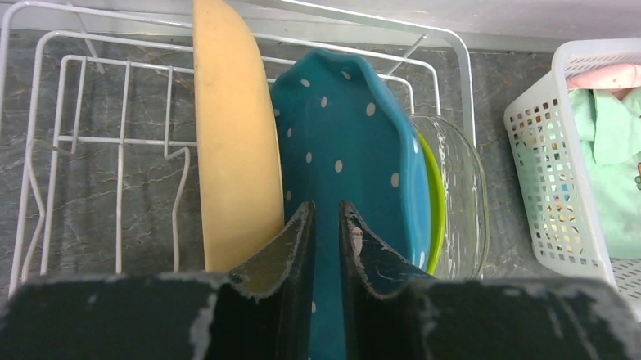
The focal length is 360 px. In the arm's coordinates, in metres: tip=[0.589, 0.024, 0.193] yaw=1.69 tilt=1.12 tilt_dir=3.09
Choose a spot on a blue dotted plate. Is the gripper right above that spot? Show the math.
Blue dotted plate: pixel (346, 130)
Spot straight below the gripper: (263, 225)
Offset right in the picture ≈ 0.019 m
Offset up in the picture ≈ 0.044 m
Picture right, in the arm's axes = (cos(yaw), sin(yaw)) = (cos(1.69), sin(1.69)) = (-0.119, 0.993)
Picture up, in the arm's axes = (-sin(yaw), cos(yaw)) = (-0.993, -0.119)
Move = offset right · picture right + offset up · picture up = 0.019 · (-0.119, 0.993) + 0.044 · (-0.993, -0.119) = (-0.046, 0.014) m
New position = tip + move = (0.589, 0.024) + (-0.046, 0.014) = (0.543, 0.038) m
Length of the move = √((-0.046)² + 0.014²) = 0.048 m
Lined up (within 0.02 m)? 0.048 ≥ 0.02, so no
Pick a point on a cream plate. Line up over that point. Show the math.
Cream plate: pixel (232, 130)
Spot straight below the gripper: (263, 225)
Offset right in the picture ≈ -0.039 m
Offset up in the picture ≈ 0.032 m
Picture right, in the arm's axes = (cos(yaw), sin(yaw)) = (cos(1.69), sin(1.69)) = (-0.119, 0.993)
Picture up, in the arm's axes = (-sin(yaw), cos(yaw)) = (-0.993, -0.119)
Move = offset right · picture right + offset up · picture up = -0.039 · (-0.119, 0.993) + 0.032 · (-0.993, -0.119) = (-0.027, -0.043) m
New position = tip + move = (0.589, 0.024) + (-0.027, -0.043) = (0.562, -0.019) m
Length of the move = √((-0.027)² + (-0.043)²) = 0.051 m
Lined up before the move (within 0.02 m)? 0.051 ≥ 0.02, so no
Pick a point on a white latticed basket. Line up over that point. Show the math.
White latticed basket: pixel (543, 164)
Spot straight below the gripper: (263, 225)
Offset right in the picture ≈ 0.281 m
Offset up in the picture ≈ 0.062 m
Picture right, in the arm's axes = (cos(yaw), sin(yaw)) = (cos(1.69), sin(1.69)) = (-0.119, 0.993)
Picture up, in the arm's axes = (-sin(yaw), cos(yaw)) = (-0.993, -0.119)
Move = offset right · picture right + offset up · picture up = 0.281 · (-0.119, 0.993) + 0.062 · (-0.993, -0.119) = (-0.095, 0.272) m
New position = tip + move = (0.589, 0.024) + (-0.095, 0.272) = (0.494, 0.296) m
Length of the move = √((-0.095)² + 0.272²) = 0.288 m
Lined up before the move (within 0.02 m)? 0.288 ≥ 0.02, so no
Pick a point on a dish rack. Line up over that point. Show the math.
Dish rack: pixel (461, 57)
Spot straight below the gripper: (263, 225)
Offset right in the picture ≈ 0.135 m
Offset up in the picture ≈ 0.127 m
Picture right, in the arm's axes = (cos(yaw), sin(yaw)) = (cos(1.69), sin(1.69)) = (-0.119, 0.993)
Picture up, in the arm's axes = (-sin(yaw), cos(yaw)) = (-0.993, -0.119)
Move = offset right · picture right + offset up · picture up = 0.135 · (-0.119, 0.993) + 0.127 · (-0.993, -0.119) = (-0.142, 0.119) m
New position = tip + move = (0.589, 0.024) + (-0.142, 0.119) = (0.447, 0.143) m
Length of the move = √((-0.142)² + 0.119²) = 0.185 m
Lined up before the move (within 0.02 m)? 0.185 ≥ 0.02, so no
